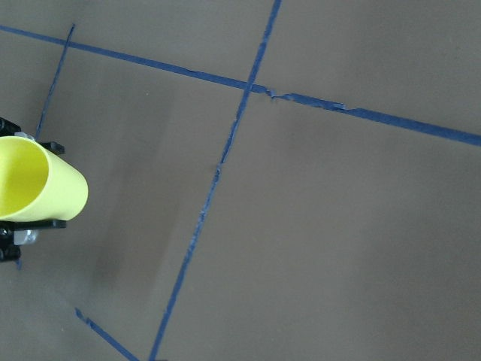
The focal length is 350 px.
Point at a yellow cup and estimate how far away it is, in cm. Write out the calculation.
Position in the image: (57, 186)
Edges: (43, 148), (43, 219)
Size in pixels = 219 − 148 = 71 px
Physical size ≈ 6.6 cm
Depth = focal length × physical size / size in pixels = 350 × 6.6 / 71 = 32.5 cm
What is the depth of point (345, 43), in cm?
38.9
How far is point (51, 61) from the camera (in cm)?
64.5
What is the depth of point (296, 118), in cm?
40.5
